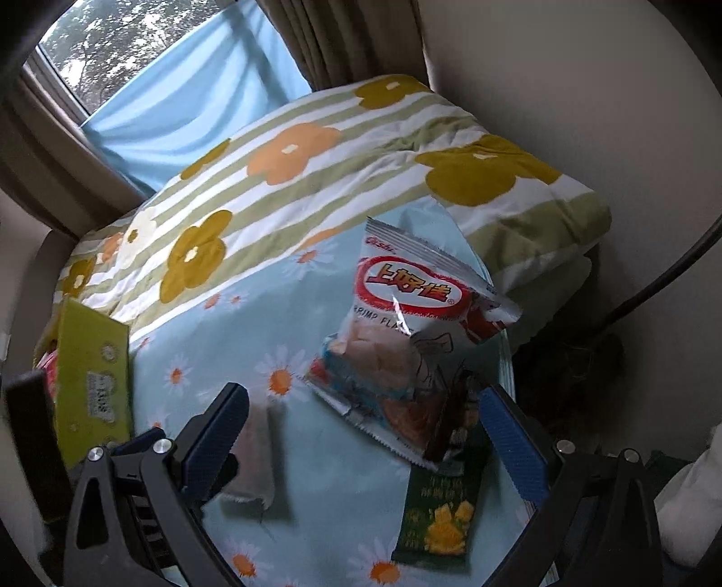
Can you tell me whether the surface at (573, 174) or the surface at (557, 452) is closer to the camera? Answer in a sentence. Between the surface at (557, 452) and the surface at (573, 174), the nearer to the camera turns out to be the surface at (557, 452).
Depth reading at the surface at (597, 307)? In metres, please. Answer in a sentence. Measured from the camera, the surface at (597, 307) is 0.422 meters away.
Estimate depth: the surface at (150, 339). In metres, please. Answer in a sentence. In this image, the depth of the surface at (150, 339) is roughly 0.270 meters.
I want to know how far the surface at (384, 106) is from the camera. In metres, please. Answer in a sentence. The distance from the camera to the surface at (384, 106) is 0.571 meters.
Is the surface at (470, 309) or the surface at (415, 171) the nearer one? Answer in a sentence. In the comparison between the surface at (470, 309) and the surface at (415, 171), the closer to the camera is the surface at (470, 309).
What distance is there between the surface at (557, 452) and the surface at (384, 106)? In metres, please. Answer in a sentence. Measured point to point, the surface at (557, 452) and the surface at (384, 106) are 0.754 meters apart.
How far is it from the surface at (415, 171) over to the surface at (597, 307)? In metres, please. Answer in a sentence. distance from the surface at (415, 171) to the surface at (597, 307) is roughly 0.460 meters
